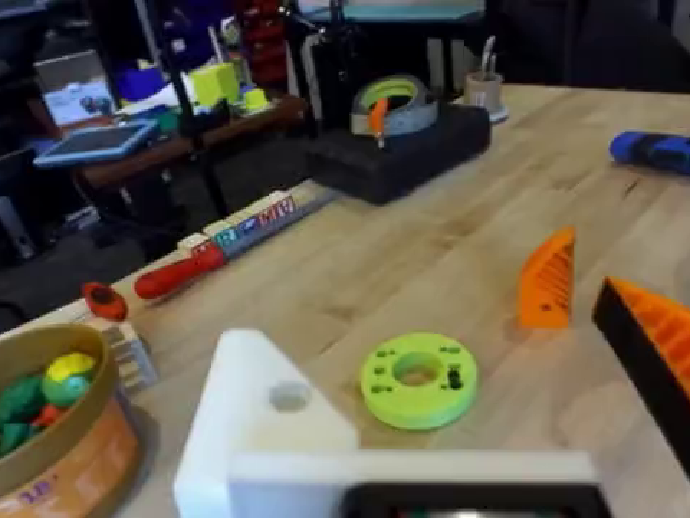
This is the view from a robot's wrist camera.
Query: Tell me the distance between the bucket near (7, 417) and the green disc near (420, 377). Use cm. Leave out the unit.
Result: 29.9
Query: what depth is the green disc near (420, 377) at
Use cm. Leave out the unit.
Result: 41.7
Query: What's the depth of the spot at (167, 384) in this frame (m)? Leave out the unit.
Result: 0.474
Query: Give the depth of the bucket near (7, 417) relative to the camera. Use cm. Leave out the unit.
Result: 36.8
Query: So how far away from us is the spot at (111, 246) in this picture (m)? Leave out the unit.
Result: 2.768
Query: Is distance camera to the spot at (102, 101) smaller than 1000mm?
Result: No
